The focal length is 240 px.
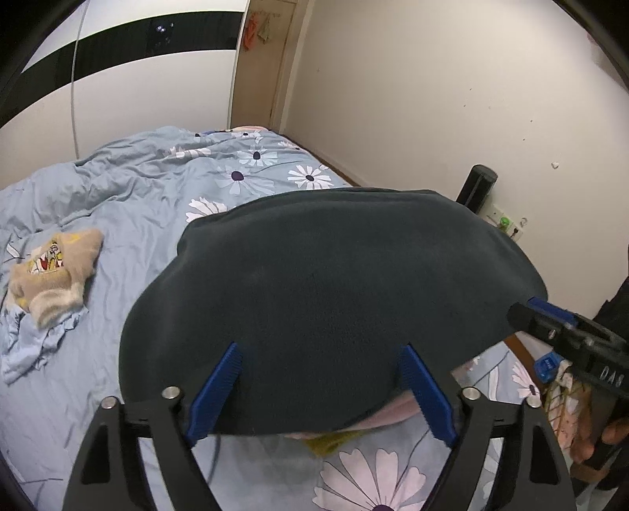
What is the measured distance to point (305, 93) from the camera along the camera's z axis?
212.2cm

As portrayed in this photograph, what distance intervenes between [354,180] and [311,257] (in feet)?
6.921

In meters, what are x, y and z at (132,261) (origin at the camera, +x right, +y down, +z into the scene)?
(-0.375, -0.027, 0.383)

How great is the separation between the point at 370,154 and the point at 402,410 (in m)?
1.975

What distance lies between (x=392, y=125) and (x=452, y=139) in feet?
1.688

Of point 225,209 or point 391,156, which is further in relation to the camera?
point 391,156

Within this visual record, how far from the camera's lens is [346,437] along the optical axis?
0.748 feet

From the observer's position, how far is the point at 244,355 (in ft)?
0.368

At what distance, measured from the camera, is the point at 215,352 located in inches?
4.31

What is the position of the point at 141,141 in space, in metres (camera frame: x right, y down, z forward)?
(-0.625, -0.474, 0.583)

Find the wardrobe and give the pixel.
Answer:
(163, 28)

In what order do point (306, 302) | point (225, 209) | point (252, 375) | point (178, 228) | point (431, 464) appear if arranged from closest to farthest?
point (252, 375)
point (306, 302)
point (431, 464)
point (178, 228)
point (225, 209)

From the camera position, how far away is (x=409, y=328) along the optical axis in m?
0.134

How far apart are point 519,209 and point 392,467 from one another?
4.635ft

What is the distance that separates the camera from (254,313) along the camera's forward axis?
126mm

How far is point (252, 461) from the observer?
9.37 inches

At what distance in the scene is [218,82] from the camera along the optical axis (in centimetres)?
98.9

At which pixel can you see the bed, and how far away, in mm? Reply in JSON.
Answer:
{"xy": [149, 204], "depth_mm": 498}

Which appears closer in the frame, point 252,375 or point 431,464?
point 252,375
